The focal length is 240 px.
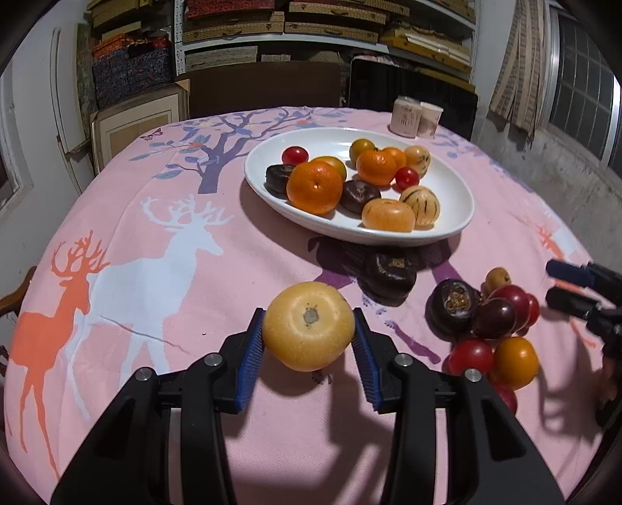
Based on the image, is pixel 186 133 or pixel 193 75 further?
pixel 193 75

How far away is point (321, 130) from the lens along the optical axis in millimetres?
321

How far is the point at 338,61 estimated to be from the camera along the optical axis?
1042 mm

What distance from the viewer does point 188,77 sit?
0.875 meters

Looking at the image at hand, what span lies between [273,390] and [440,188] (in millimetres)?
283

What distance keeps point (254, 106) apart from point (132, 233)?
3.910 ft

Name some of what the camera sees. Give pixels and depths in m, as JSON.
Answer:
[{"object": "pink cloth", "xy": [163, 241], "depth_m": 0.180}, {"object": "round yellow fruit", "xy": [308, 325], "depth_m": 0.097}]

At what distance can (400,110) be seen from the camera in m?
0.421

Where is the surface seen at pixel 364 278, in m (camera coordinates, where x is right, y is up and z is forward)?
(0.040, -0.016, 0.165)

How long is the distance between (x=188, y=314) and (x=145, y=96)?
1385mm

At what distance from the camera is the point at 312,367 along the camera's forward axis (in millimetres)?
95

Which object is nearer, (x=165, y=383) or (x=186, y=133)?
(x=165, y=383)

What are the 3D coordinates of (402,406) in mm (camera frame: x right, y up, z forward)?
(29, -45, 57)

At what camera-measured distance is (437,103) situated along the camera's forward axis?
1128 millimetres

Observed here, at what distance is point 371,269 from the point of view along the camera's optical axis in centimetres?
16.0

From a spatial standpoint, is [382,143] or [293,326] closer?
[293,326]

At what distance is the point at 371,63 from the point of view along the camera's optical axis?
93.7 centimetres

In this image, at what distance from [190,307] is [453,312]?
0.576 ft
